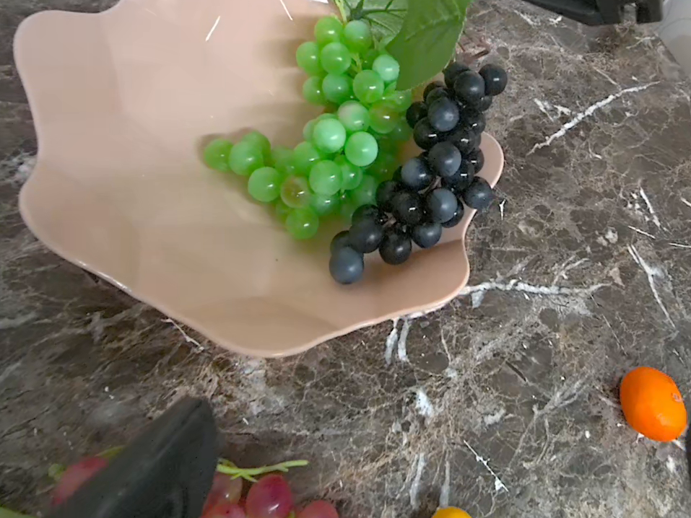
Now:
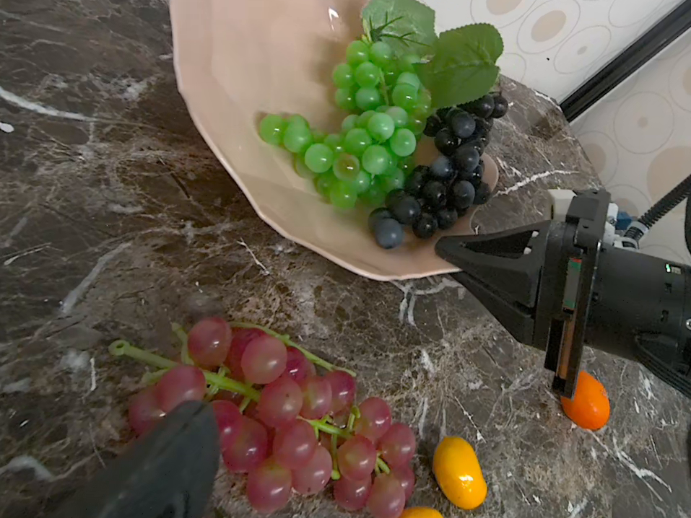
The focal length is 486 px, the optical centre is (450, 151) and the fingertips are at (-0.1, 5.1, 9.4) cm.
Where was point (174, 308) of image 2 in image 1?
[77, 429]
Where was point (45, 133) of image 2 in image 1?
out of view
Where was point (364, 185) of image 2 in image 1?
[329, 203]
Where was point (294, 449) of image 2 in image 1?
out of view
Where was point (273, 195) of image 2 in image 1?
[206, 246]
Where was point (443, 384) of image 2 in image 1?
[447, 428]
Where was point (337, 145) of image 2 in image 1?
[288, 164]
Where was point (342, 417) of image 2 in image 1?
out of view
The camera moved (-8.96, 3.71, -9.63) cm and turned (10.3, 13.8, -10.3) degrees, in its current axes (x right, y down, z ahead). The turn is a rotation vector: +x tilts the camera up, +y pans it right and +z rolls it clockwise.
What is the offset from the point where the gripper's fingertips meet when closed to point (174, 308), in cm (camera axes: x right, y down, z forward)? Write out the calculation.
Same point in image 1: (77, 429)
Lens distortion: small
With the camera's turn undone = (77, 429) rotated by (-10.3, -13.8, 10.3) degrees = (-325, 553)
Parallax in x = -325 - 174 = -499 px
Pixels from centre = -325 - 450 = -775 px
Depth = (focal length · move right - pixels from centre · move ahead) / parallax = (486 · (-8.96) - (-775) · (-9.63)) / (-499) = (-4354.56 - 7463.25) / (-499) = -11817.81 / (-499) = 23.7 cm
Right of the camera ≈ -13.5 cm
Down from the camera ≈ 7.2 cm
From the fingertips = (right, down, depth) - fingertips = (-13.5, 7.2, 23.7) - (-0.1, 5.1, 9.4) = (-13.4, 2.1, 14.3) cm
Between the fingers? no
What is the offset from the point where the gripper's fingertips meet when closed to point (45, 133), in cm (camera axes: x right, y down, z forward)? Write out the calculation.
Same point in image 1: out of view, so can't triangulate
Depth by eye ≈ 24.2 cm
Right of the camera = (x - centre x) · depth / focal length = (45 - 450) · 24.2 / 486 = -20.2 cm
Down from the camera = (y - centre y) · depth / focal length = (133 - 151) · 24.2 / 486 = -0.9 cm
From the fingertips = (right, down, depth) - fingertips = (-20.2, -0.9, 24.2) - (-0.1, 5.1, 9.4) = (-20.1, -6.0, 14.8) cm
Between the fingers? no
